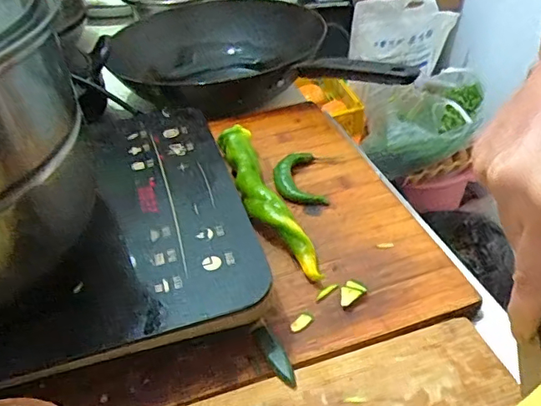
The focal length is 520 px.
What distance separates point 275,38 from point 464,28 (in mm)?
917

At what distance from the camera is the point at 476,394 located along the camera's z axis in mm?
341

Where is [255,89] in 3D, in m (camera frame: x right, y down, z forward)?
(-0.019, -0.150, 0.687)

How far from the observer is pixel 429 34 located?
149.0cm

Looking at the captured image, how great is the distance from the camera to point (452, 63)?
1.560m

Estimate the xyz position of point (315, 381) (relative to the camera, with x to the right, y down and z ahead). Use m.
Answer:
(0.031, 0.123, 0.357)

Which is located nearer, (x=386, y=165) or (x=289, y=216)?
(x=289, y=216)

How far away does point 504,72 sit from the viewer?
1.614 meters

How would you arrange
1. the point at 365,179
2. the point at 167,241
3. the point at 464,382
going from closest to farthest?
the point at 464,382, the point at 167,241, the point at 365,179

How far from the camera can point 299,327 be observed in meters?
0.399

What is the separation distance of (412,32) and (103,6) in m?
0.838

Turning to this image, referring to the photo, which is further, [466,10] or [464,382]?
[466,10]

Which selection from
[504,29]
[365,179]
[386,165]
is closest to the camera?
[365,179]

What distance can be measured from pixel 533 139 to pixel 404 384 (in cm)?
20.2

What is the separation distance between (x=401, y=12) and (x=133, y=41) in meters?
0.868

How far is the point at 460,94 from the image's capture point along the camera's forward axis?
1.390 meters

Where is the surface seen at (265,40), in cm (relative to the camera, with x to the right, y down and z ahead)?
(-0.9, -26.9, 86.1)

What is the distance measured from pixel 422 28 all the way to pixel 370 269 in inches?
48.10

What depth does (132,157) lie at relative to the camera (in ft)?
1.650

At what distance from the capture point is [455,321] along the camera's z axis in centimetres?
38.6

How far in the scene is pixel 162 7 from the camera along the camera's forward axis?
897 mm

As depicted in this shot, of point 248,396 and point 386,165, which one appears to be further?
point 386,165

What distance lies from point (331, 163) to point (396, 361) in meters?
0.253
